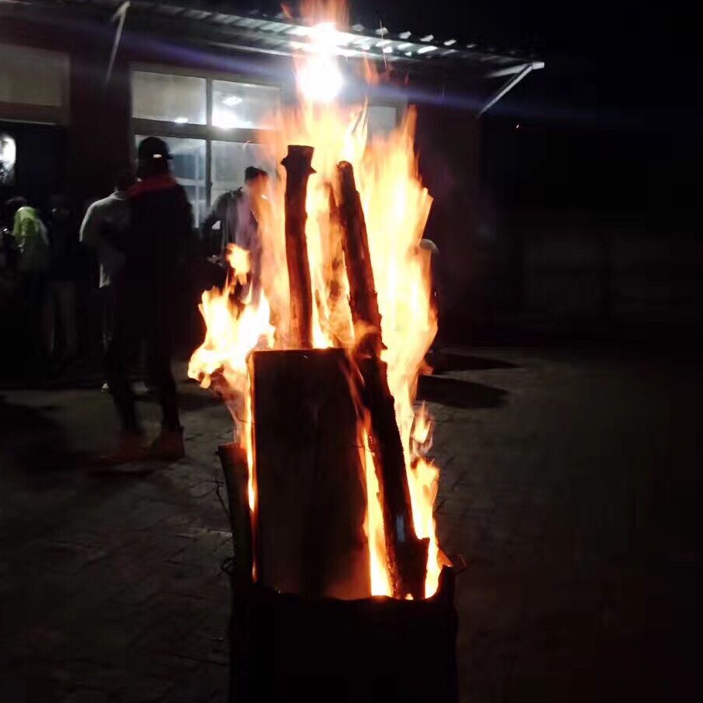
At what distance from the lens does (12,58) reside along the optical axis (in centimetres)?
1062

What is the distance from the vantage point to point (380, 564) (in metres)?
2.54

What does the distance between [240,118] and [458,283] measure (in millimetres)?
4912

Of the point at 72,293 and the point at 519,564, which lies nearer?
the point at 519,564

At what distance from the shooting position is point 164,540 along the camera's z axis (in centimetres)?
481

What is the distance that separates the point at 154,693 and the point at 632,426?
230 inches

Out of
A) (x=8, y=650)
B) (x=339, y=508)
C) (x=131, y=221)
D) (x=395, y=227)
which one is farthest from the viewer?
(x=131, y=221)

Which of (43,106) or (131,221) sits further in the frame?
(43,106)

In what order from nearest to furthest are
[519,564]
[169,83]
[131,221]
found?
[519,564] → [131,221] → [169,83]

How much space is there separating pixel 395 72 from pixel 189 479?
30.8 ft

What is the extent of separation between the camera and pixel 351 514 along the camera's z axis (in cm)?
244

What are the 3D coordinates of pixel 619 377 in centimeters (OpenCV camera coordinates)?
(338, 32, 1083)

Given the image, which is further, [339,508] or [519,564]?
[519,564]

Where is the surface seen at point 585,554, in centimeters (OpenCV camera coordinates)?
(130, 112, 474)

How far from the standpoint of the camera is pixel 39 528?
497 cm

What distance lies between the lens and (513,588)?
426 cm

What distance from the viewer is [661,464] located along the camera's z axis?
6.65 meters

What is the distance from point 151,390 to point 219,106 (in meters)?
5.19

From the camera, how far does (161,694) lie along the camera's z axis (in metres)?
3.23

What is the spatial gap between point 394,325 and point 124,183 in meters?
5.54

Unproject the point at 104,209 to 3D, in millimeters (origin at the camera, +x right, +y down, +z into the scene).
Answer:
(-2122, -1214, 7329)

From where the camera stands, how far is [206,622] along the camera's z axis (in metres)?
3.85

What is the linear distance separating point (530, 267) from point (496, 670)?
13.4 metres
